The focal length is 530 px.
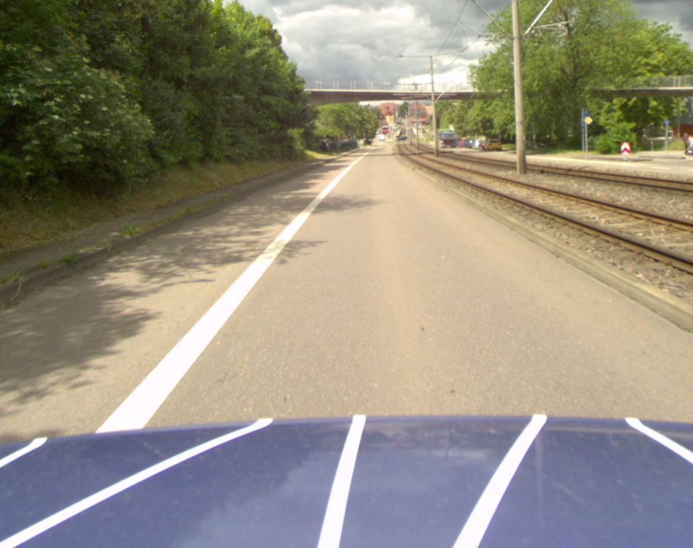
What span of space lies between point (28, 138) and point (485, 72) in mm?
45771

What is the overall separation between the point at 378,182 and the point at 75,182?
1231 cm

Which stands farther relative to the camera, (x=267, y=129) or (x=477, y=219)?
(x=267, y=129)

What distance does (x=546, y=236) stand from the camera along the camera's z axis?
842 cm

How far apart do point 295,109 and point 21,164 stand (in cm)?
2833

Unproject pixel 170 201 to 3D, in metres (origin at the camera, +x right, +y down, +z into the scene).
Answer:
(-4.85, -2.05, 14.82)

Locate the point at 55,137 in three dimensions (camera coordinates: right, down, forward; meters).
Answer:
(-4.92, -2.30, 8.87)

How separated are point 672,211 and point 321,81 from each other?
5343 cm

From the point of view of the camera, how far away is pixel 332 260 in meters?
7.90

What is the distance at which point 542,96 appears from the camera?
48.4m

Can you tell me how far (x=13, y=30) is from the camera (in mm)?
8740

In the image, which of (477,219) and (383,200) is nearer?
(477,219)

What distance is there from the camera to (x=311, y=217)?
41.1ft

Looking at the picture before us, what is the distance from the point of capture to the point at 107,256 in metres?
8.21

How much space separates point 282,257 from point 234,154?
1832 cm

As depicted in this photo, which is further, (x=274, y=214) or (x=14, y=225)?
(x=274, y=214)

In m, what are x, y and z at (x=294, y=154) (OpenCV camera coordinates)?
(-3.79, -8.72, 38.33)

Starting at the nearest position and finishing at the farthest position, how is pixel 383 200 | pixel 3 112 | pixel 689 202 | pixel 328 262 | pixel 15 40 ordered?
pixel 328 262 < pixel 3 112 < pixel 15 40 < pixel 689 202 < pixel 383 200

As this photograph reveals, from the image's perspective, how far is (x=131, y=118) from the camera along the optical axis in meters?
11.4

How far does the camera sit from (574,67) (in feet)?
167

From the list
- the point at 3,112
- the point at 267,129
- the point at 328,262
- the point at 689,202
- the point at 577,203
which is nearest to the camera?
the point at 328,262

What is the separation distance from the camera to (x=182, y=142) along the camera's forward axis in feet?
59.5

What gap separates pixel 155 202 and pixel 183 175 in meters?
4.89
